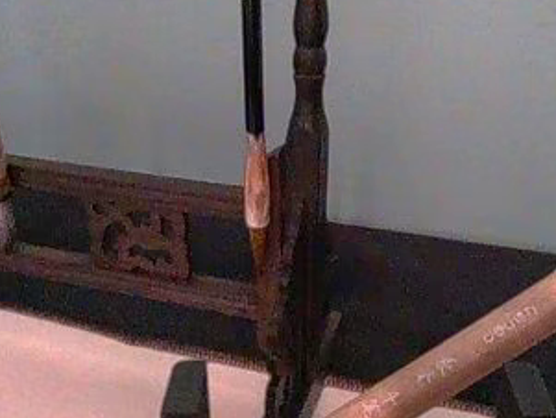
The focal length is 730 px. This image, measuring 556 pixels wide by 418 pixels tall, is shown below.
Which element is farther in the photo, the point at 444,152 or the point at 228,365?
the point at 444,152

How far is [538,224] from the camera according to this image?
0.450m

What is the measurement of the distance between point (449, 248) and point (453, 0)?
15.3 centimetres

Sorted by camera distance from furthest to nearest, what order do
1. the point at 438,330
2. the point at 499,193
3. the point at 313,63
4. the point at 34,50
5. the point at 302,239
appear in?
the point at 34,50, the point at 499,193, the point at 438,330, the point at 302,239, the point at 313,63

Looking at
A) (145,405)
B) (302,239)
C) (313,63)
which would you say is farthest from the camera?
(145,405)

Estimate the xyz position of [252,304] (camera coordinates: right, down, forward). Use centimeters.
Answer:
(-1.0, 3.9, 30.9)

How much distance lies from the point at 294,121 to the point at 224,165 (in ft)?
0.795

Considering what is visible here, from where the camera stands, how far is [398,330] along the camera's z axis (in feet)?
1.268

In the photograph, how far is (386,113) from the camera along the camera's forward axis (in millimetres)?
451

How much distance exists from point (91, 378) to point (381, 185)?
216 millimetres

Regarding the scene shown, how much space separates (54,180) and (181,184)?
6.0 cm

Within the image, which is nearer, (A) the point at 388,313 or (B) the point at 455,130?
(A) the point at 388,313

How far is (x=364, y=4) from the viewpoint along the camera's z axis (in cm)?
42.3

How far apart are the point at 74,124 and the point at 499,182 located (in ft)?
0.997

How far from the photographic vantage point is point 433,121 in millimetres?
442

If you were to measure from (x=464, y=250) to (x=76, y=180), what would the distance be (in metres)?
0.246

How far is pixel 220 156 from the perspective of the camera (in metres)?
0.507

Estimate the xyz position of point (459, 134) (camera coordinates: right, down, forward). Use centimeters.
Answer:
(11.2, -4.6, 44.0)

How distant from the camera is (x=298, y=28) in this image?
0.833 feet

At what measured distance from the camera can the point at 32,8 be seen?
19.86 inches

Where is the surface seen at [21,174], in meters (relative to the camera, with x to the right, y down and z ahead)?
(-0.113, -0.016, 0.327)

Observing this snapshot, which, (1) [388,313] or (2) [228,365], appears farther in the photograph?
(1) [388,313]

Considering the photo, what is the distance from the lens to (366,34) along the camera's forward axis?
431 millimetres
